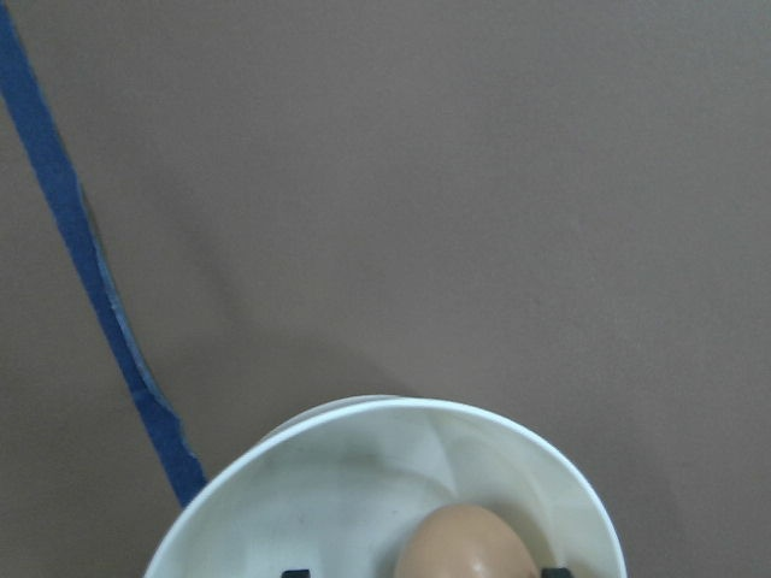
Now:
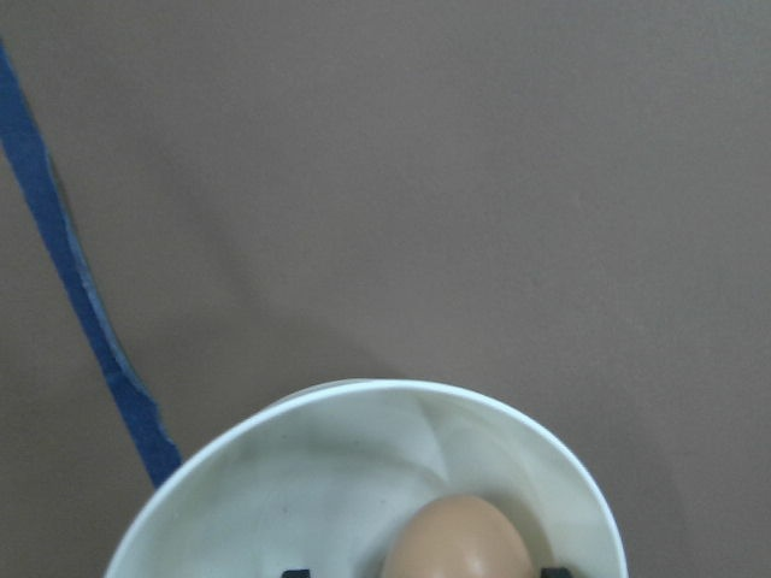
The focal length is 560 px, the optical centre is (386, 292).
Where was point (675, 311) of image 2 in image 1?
[671, 329]
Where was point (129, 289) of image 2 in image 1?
[154, 311]
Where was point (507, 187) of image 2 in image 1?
[511, 212]
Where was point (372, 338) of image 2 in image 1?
[384, 356]
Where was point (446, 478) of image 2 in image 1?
[453, 489]
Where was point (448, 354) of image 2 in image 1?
[455, 371]
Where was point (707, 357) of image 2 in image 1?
[703, 372]
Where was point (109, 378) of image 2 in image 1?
[135, 395]
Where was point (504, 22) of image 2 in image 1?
[507, 57]
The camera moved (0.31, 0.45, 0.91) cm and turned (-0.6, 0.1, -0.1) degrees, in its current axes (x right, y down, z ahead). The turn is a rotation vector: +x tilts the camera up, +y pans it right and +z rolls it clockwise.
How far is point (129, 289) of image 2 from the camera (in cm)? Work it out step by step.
Same point in image 1: (154, 311)
Lens distortion: small
With the camera's turn undone = (154, 311) rotated by (0.6, -0.1, 0.1) degrees = (153, 305)
Shift in x = 153 − 129 = 24 px
Pixels from centre = 153 − 386 = -233 px
Depth = (focal length × move right − pixels from centre × move ahead) / shift = (560 × 0.31 − (-233) × 0.91) / 24 = (173.6 − (-212.03)) / 24 = 385.63 / 24 = 16.1 cm
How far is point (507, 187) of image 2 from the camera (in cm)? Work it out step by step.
Same point in image 1: (511, 212)
Lens distortion: small
With the camera's turn undone = (511, 212) rotated by (0.6, -0.1, 0.1) degrees = (510, 206)
Shift in y = 206 − 187 = 19 px
Pixels from centre = 206 − 292 = -86 px
Depth = (focal length × move down − pixels from centre × move ahead) / shift = (560 × 0.45 − (-86) × 0.91) / 19 = (252 − (-78.26)) / 19 = 330.26 / 19 = 17.4 cm
